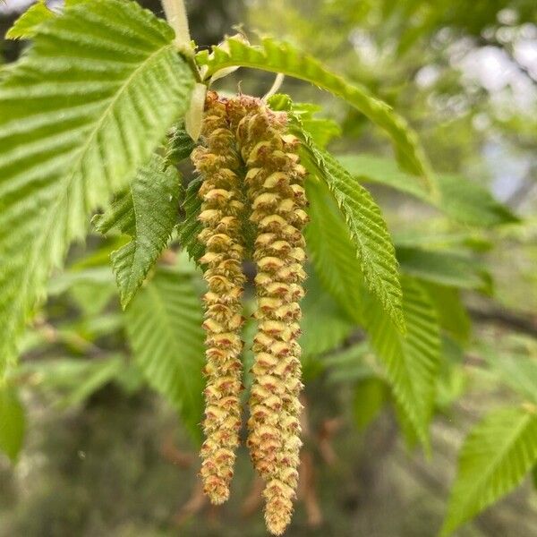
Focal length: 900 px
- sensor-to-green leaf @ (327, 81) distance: 12 cm
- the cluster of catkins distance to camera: 12 cm
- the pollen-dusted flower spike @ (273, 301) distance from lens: 12 cm
